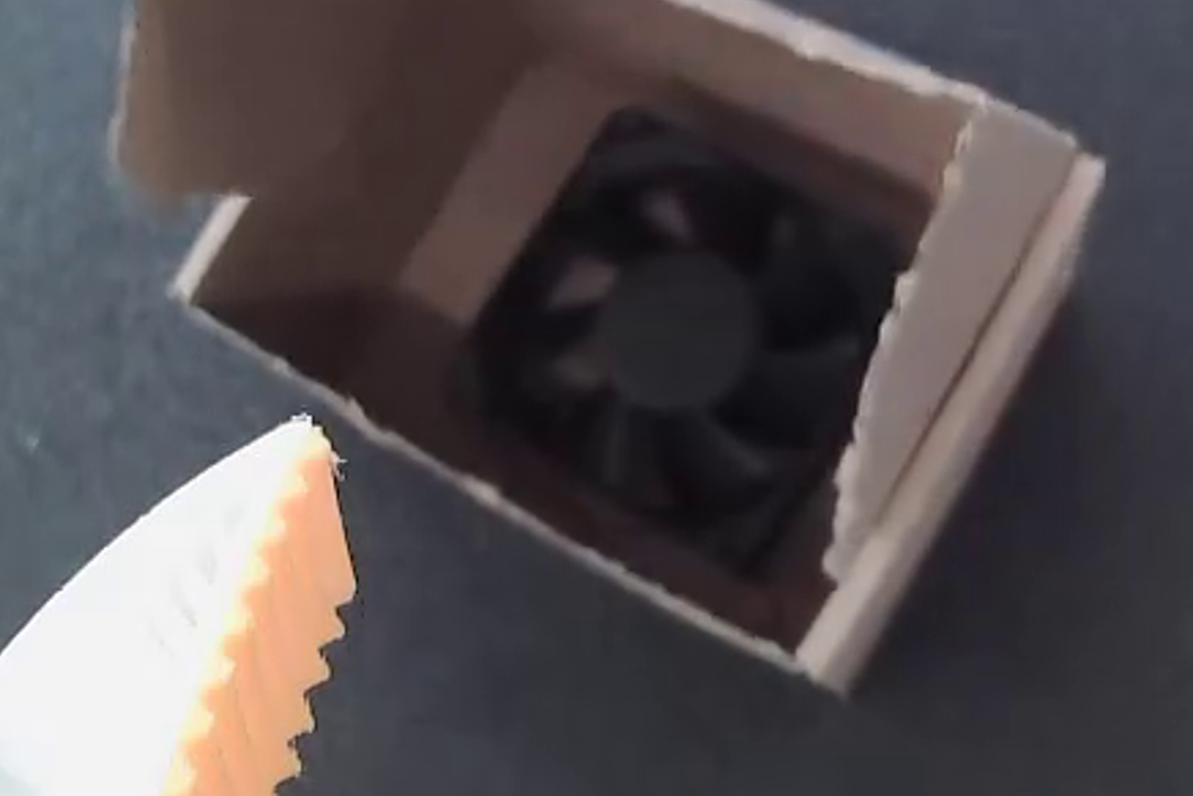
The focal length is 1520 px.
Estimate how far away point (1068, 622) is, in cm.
37.0
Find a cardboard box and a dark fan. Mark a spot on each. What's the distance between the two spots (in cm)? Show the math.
Cardboard box: at (381, 53), depth ~ 36.2 cm
Dark fan: at (679, 332), depth ~ 37.3 cm
Offset across the image ~ 10.1 cm
Depth offset = 37.3 - 36.2 = 1.1 cm
Total distance = sqrt(offset across the image**2 + depth offset**2) = sqrt(10.1**2 + 1.1**2) = 10.2 cm
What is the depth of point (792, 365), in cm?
37.4
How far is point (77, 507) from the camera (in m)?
0.41
